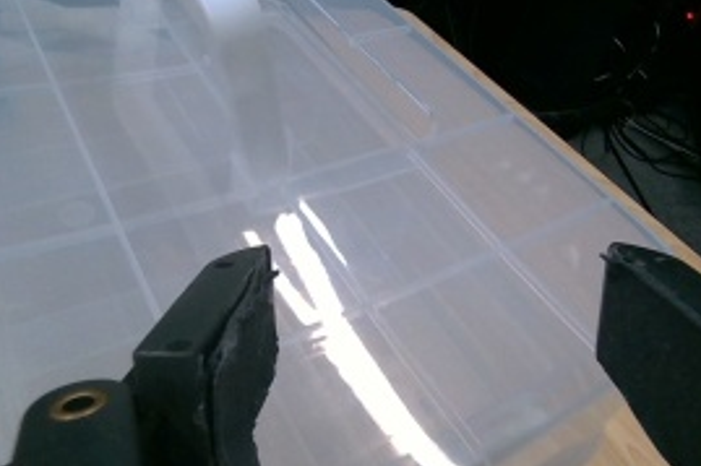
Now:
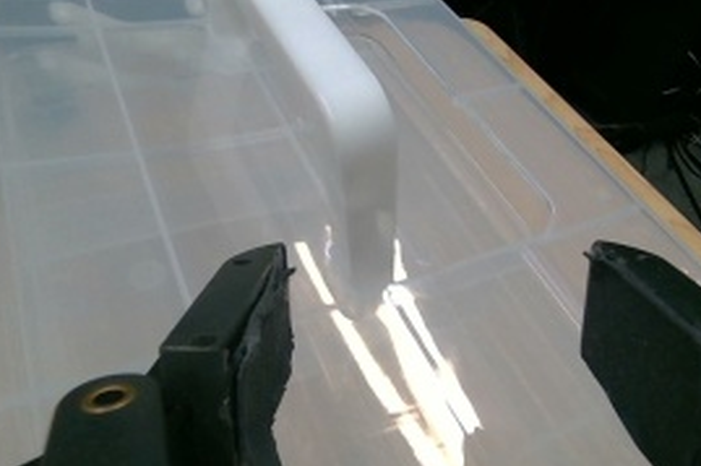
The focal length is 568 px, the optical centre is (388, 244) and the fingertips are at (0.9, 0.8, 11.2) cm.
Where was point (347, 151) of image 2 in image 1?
[224, 41]
